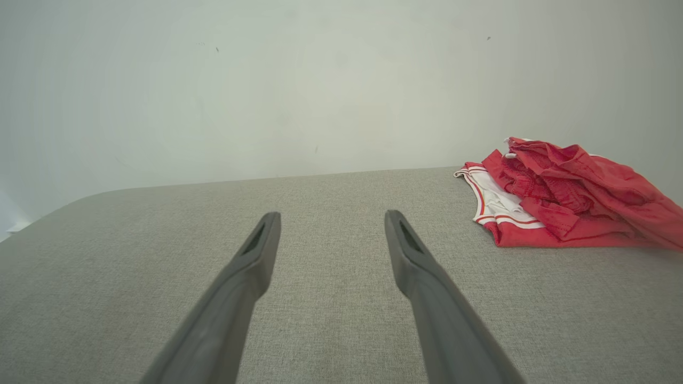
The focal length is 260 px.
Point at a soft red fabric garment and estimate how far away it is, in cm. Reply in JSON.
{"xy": [584, 193], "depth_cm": 24.7}
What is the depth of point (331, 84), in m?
0.58
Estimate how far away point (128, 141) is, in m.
0.69
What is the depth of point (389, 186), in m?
0.41
